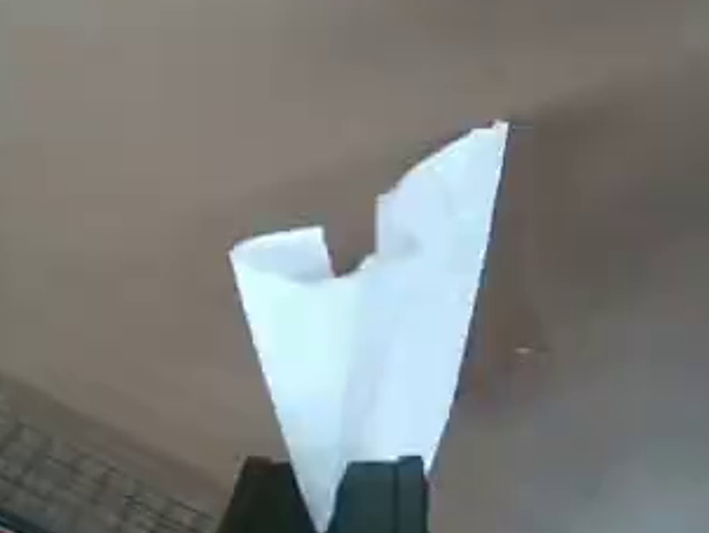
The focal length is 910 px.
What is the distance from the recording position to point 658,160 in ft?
0.865

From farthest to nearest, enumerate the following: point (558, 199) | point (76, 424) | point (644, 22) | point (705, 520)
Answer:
point (76, 424)
point (705, 520)
point (558, 199)
point (644, 22)

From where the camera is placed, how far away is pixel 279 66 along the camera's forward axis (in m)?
0.276

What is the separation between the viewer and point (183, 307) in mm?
328

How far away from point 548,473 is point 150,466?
0.515ft

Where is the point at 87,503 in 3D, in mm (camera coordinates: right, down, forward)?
(-111, 99, 386)

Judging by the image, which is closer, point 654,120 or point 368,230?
point 654,120

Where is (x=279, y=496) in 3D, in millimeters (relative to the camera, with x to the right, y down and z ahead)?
(-11, 34, 135)

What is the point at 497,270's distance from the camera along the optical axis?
293mm

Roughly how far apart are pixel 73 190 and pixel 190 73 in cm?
6.5

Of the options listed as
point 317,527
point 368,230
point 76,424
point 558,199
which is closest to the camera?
point 317,527

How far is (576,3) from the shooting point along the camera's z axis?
0.248 meters

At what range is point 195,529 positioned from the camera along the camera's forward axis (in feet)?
1.244

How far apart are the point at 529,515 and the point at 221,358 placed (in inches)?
5.05

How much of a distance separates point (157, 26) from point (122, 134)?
0.040m

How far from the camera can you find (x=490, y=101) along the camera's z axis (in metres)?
0.267

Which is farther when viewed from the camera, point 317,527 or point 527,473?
point 527,473

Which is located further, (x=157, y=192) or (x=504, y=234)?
(x=157, y=192)

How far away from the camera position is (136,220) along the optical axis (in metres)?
0.315

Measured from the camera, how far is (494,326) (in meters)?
0.303

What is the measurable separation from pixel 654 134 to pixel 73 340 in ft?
0.728

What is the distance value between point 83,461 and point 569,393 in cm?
19.8

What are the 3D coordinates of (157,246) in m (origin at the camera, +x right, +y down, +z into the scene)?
(-0.068, -0.007, 0.318)
